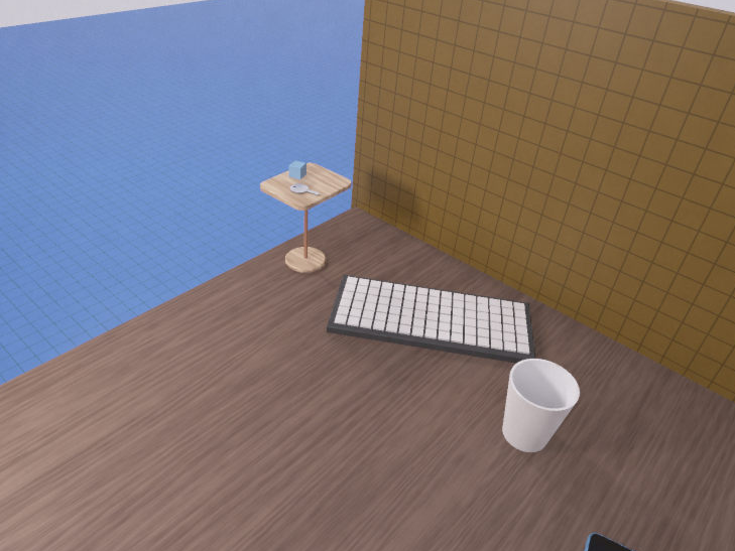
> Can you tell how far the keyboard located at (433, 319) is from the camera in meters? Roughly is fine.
0.84
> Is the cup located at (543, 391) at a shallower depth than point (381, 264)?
yes
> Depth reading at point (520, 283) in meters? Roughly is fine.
0.93
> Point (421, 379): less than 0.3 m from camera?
no
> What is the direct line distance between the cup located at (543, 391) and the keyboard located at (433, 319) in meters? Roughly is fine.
0.20
